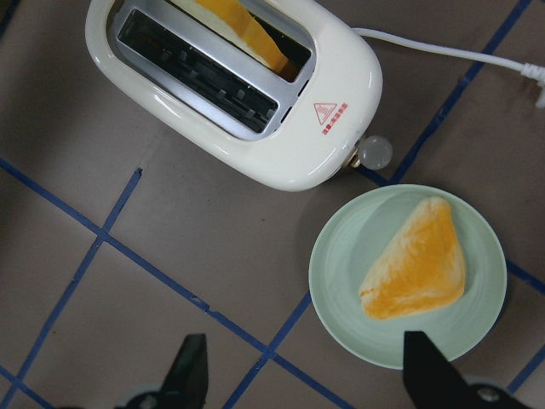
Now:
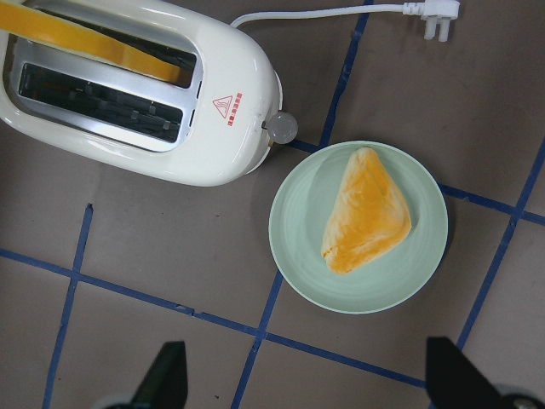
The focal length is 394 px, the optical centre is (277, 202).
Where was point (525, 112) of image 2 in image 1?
out of view
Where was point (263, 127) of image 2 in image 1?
[356, 145]
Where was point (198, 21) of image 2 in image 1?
[326, 18]
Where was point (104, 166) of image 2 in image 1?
[166, 136]
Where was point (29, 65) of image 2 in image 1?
[137, 12]
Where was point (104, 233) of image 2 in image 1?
[144, 202]
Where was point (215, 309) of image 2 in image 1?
[229, 313]
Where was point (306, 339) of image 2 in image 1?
[314, 374]
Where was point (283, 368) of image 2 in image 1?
[279, 395]
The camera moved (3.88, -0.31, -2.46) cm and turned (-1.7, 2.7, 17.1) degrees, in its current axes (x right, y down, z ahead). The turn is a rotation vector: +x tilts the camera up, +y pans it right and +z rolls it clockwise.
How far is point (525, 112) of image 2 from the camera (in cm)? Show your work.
In image 1: out of view, so can't triangulate
Estimated depth ~ 43.1 cm
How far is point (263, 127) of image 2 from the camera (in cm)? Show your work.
In image 1: (356, 145)
Lens distortion: small
With the camera's turn undone = (356, 145) rotated by (1.7, -2.7, -17.1) degrees = (316, 116)
Parallax in x = 316 - 263 = 53 px
Pixels from centre = 316 - 277 = 39 px
Depth = (focal length * move right - pixels from centre * move ahead) / parallax = (394 * 3.88 - 39 * (-2.46)) / 53 = (1528.72 - (-95.94)) / 53 = 1624.66 / 53 = 30.7 cm
